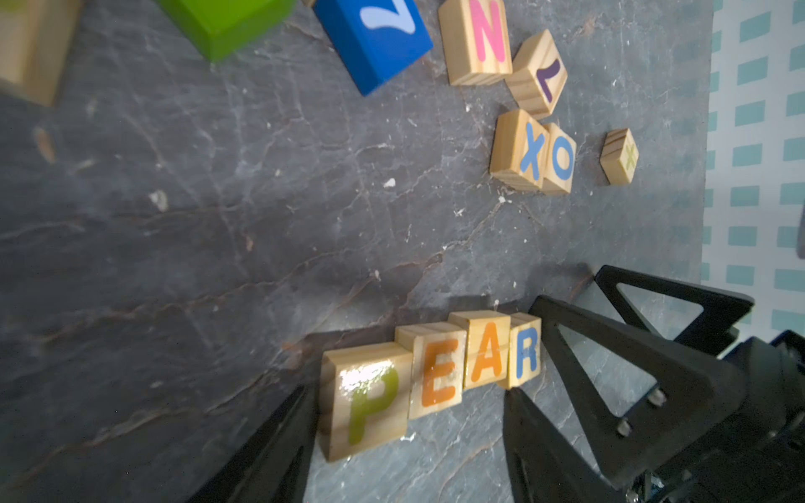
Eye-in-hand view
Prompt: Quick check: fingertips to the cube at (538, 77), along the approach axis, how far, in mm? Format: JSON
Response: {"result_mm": 103}

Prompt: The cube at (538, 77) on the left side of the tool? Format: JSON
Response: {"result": false}

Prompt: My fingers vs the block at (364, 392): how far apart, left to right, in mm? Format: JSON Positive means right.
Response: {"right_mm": -14}

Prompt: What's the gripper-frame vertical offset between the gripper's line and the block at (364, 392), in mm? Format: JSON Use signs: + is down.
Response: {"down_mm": -4}

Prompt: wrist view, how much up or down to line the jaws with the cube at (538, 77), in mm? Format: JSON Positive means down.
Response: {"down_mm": -95}

